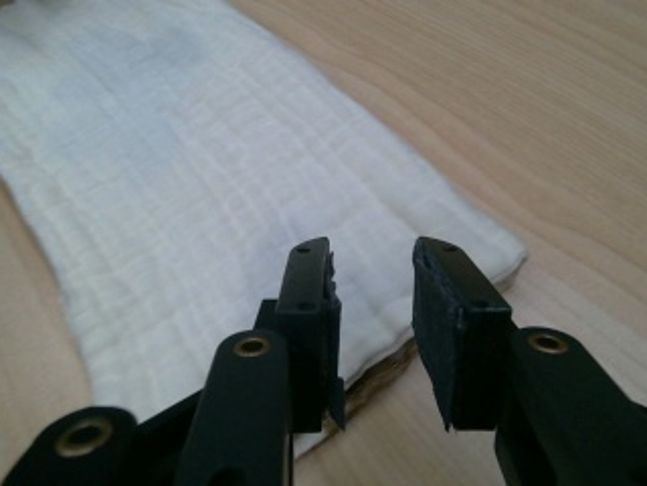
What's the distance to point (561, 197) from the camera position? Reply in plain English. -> The camera is 16.5 centimeters from point (561, 197).
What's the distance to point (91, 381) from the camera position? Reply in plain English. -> The camera is 14.6 centimeters from point (91, 381).
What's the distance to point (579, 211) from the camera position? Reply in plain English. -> The camera is 16.2 centimeters from point (579, 211).
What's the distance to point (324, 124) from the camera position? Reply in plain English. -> The camera is 19.6 centimeters from point (324, 124).
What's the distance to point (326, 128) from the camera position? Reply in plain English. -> The camera is 19.5 centimeters from point (326, 128).
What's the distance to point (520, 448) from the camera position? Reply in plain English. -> The camera is 6.5 centimeters from point (520, 448).
